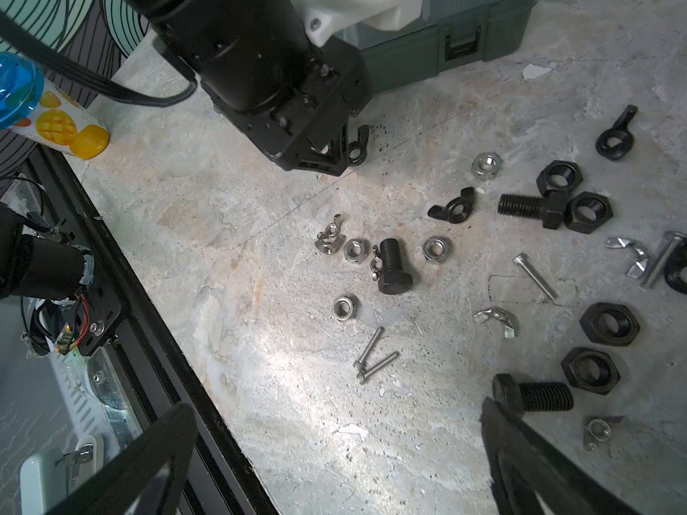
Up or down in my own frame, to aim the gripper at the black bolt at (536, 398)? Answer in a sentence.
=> To aim directly at the black bolt at (536, 398), the end effector must shift, in its own frame, down.
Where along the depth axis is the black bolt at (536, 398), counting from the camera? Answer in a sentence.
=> The image puts the black bolt at (536, 398) at a depth of 18.1 centimetres.
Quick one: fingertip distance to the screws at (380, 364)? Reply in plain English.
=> Straight-line range from the fingertips to the screws at (380, 364): 13.9 centimetres.
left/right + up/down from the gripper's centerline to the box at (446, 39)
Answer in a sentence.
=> The alignment correction needed for the box at (446, 39) in the gripper's frame is 9.6 centimetres to the right and 13.1 centimetres up.
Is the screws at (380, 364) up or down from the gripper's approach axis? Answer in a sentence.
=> To aim directly at the screws at (380, 364), the end effector must shift, in its own frame, down.
